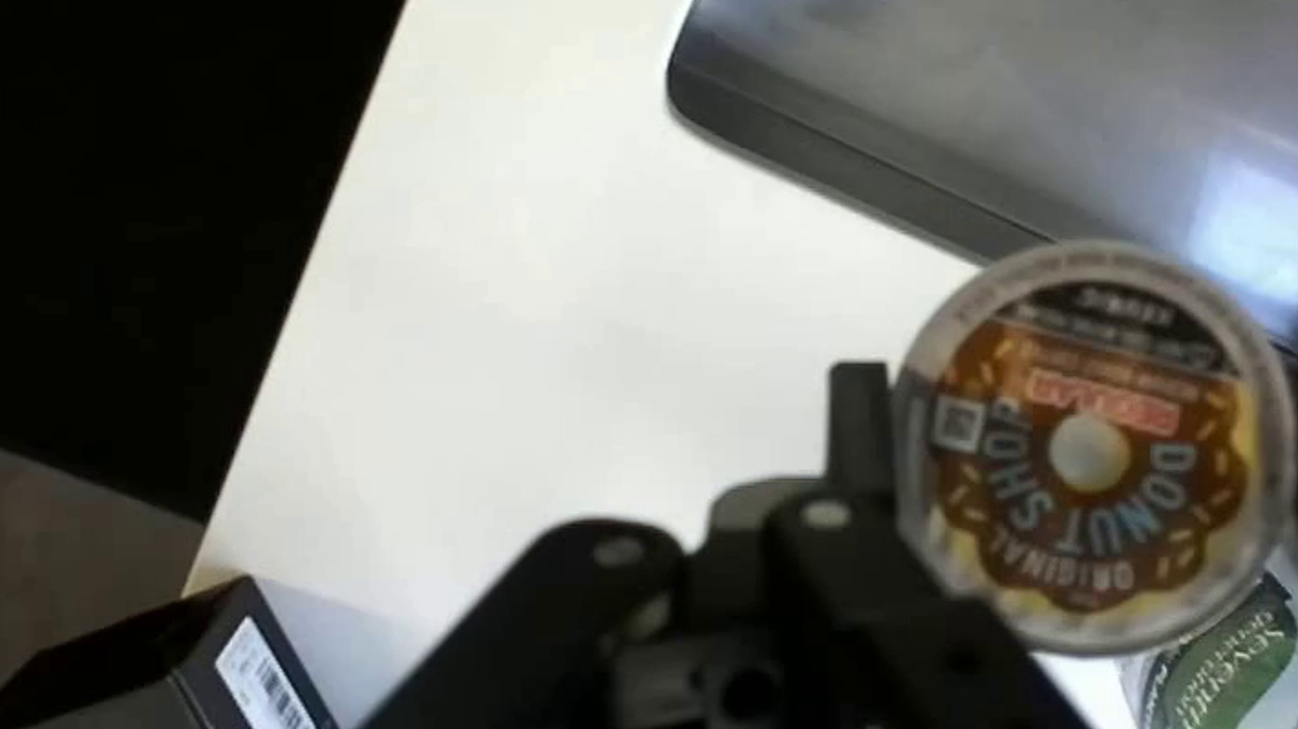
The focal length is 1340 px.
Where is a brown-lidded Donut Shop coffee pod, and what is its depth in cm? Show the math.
Position in the image: (1092, 393)
Endpoints: (1095, 242), (1095, 653)
Size in pixels = 653 - 242 = 411 px
Actual size: about 4.9 cm
Depth = focal length * actual size / size in pixels = 1340 * 4.9 / 411 = 16.0 cm
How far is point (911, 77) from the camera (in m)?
0.610
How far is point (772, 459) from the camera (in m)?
0.474
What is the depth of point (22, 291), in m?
1.272
